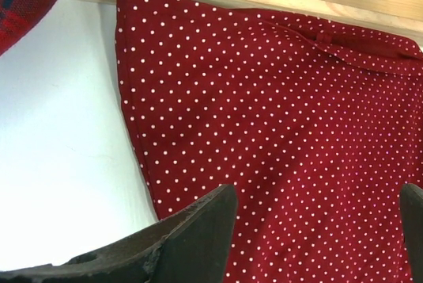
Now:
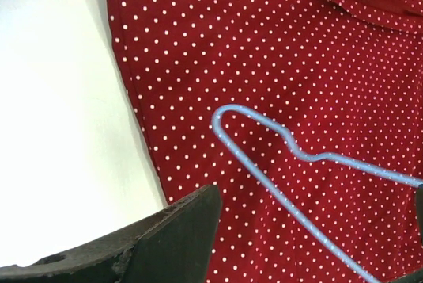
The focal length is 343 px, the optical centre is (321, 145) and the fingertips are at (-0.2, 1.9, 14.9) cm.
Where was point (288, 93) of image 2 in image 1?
[285, 141]
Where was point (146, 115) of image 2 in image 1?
[151, 170]
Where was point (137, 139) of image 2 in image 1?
[142, 194]
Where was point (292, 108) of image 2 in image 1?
[289, 156]
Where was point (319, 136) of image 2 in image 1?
[315, 181]
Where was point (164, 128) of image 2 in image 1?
[168, 182]
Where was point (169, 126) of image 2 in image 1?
[172, 179]
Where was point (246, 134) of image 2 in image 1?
[245, 182]
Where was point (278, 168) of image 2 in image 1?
[275, 215]
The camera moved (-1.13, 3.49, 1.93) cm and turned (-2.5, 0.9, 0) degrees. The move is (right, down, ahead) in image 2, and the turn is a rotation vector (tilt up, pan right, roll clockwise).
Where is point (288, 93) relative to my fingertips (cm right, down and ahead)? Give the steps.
Same point in image 1: (285, 141)
Lens distortion: small
With the camera's turn undone = (285, 141) rotated by (2.5, -0.9, 0) degrees = (279, 126)
Disparity in y = 126 - 93 = 33 px
Pixels from centre = 126 - 145 = -19 px
Depth = (focal length × move down - pixels from centre × move ahead) / disparity = (343 × 3.49 - (-19) × 1.93) / 33 = (1197.07 - (-36.67)) / 33 = 1233.74 / 33 = 37.4 cm
Right of the camera = (x - centre x) × depth / focal length = (288 - 321) × 37.4 / 343 = -3.6 cm
Down from the camera = (y - centre y) × depth / focal length = (93 - 145) × 37.4 / 343 = -5.7 cm
Offset = (right, down, depth) - fingertips = (-3.6, -5.7, 37.4) - (-0.2, 1.9, 14.9) = (-3.4, -7.6, 22.5) cm
Is that point where the fingertips would close? no
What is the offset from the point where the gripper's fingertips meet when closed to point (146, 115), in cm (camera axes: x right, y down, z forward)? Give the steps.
Same point in image 1: (151, 170)
Lens distortion: small
With the camera's turn undone = (151, 170) rotated by (2.5, -0.9, 0) degrees = (145, 155)
Disparity in y = 155 - 115 = 40 px
Pixels from centre = 155 - 145 = 10 px
Depth = (focal length × move down - pixels from centre × move ahead) / disparity = (343 × 3.49 - 10 × 1.93) / 40 = (1197.07 - 19.3) / 40 = 1177.77 / 40 = 29.4 cm
Right of the camera = (x - centre x) × depth / focal length = (146 - 321) × 29.4 / 343 = -15.0 cm
Down from the camera = (y - centre y) × depth / focal length = (115 - 145) × 29.4 / 343 = -2.6 cm
Offset = (right, down, depth) - fingertips = (-15.0, -2.6, 29.4) - (-0.2, 1.9, 14.9) = (-14.8, -4.5, 14.5) cm
Is that point where the fingertips would close? no
